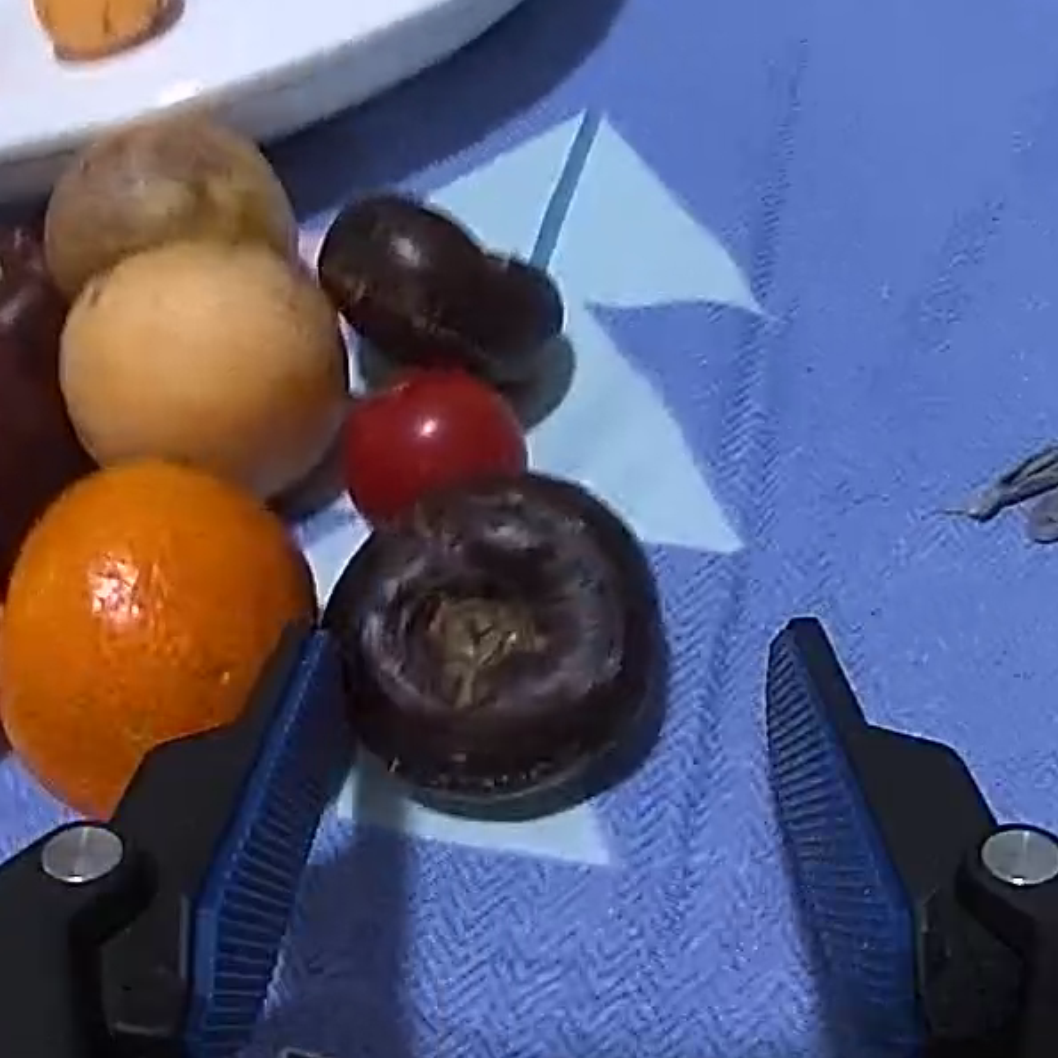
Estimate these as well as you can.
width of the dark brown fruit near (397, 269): 2.2 cm
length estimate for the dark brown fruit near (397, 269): 4.0 cm
